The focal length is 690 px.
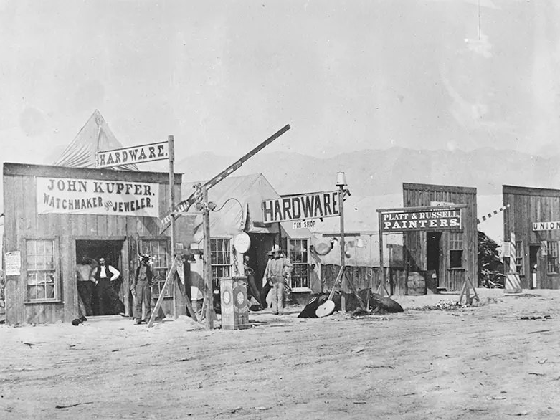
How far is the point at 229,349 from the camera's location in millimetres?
11193

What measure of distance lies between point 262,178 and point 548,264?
51.3 feet

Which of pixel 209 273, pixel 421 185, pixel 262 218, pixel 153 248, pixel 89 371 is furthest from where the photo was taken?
pixel 421 185

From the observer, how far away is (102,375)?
9158mm

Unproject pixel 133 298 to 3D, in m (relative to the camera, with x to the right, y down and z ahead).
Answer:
(-3.30, 2.00, 15.68)

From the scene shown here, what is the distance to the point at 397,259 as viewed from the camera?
82.6 feet

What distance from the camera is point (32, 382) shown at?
8765mm

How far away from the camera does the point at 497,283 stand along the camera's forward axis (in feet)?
98.2

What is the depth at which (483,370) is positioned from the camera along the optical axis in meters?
9.35

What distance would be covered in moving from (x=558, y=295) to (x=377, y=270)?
6324 millimetres

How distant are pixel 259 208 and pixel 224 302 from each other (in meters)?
6.96

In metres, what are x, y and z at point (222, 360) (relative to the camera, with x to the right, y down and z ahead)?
(-0.84, 2.20, 10.12)

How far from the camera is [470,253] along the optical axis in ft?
91.6

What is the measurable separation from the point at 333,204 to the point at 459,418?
1068 cm

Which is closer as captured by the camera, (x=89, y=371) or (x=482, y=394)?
(x=482, y=394)

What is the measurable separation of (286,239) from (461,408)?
543 inches

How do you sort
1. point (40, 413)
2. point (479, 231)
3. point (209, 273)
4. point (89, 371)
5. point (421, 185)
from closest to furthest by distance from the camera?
1. point (40, 413)
2. point (89, 371)
3. point (209, 273)
4. point (421, 185)
5. point (479, 231)

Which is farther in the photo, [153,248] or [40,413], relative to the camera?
[153,248]

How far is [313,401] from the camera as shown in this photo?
770cm

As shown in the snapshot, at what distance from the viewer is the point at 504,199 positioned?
29.3m

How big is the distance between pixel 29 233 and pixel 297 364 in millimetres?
8007

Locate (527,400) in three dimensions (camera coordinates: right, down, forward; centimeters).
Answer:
(275, 212, 773)
